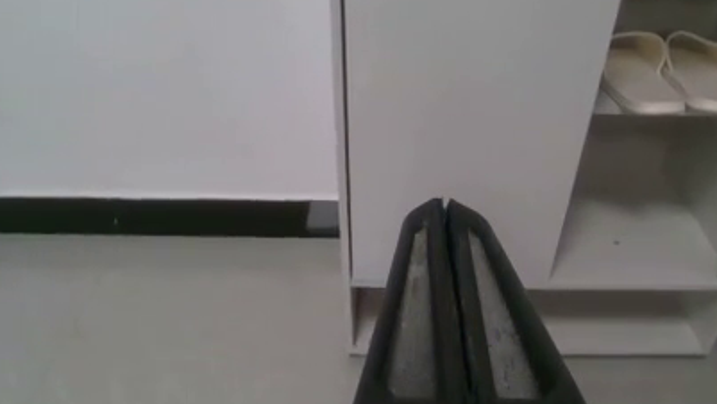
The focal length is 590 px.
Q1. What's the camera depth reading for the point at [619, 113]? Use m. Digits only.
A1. 0.603

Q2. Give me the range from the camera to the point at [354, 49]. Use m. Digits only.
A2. 0.506

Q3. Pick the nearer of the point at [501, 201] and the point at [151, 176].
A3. point at [501, 201]

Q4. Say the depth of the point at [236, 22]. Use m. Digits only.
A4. 0.772

